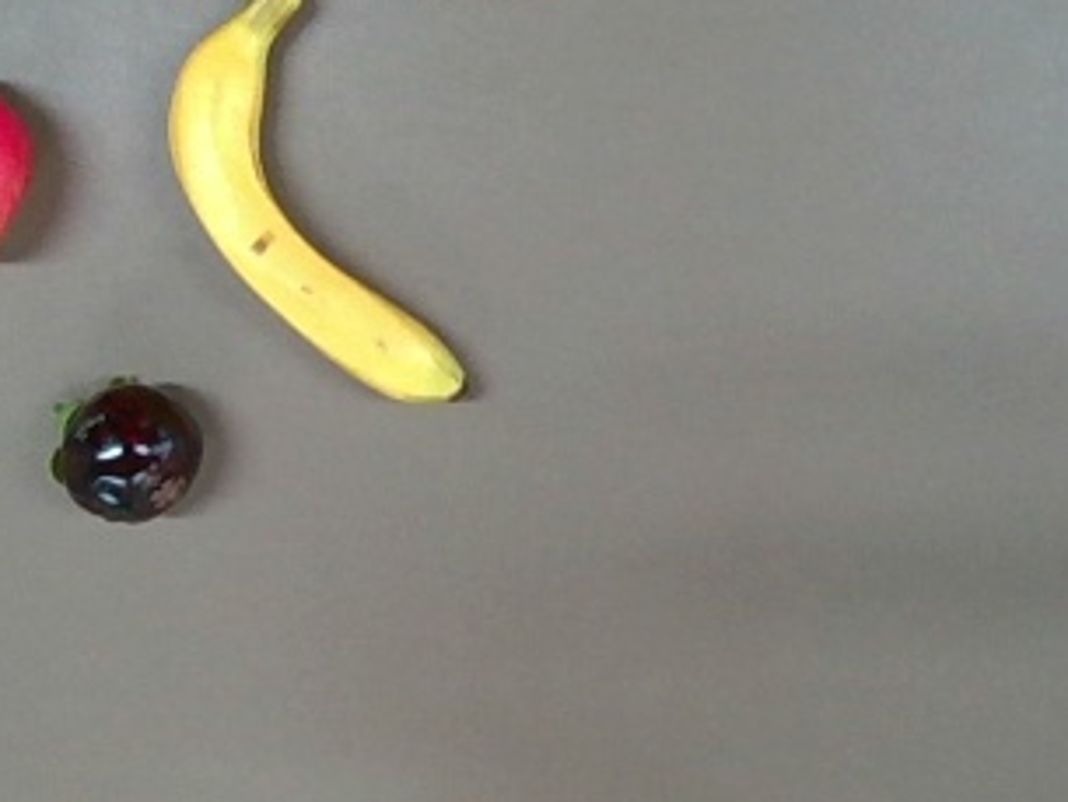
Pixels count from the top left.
[request] If the banana near [337, 313] rolls and bumps the small dark fruit near [127, 453], does the small dark fruit near [127, 453] get pushed right or left as the camera sees it?
[reply] left
[request] If a cloth is pulled across the picture starting from the right edge, which gets covered first: the small dark fruit near [127, 453] or the banana near [337, 313]?
[reply] the banana
[request] Viewing this photo on a small screen that starts at the top and scrolls down, which of the small dark fruit near [127, 453] or the banana near [337, 313] comes into view last?
[reply] the small dark fruit
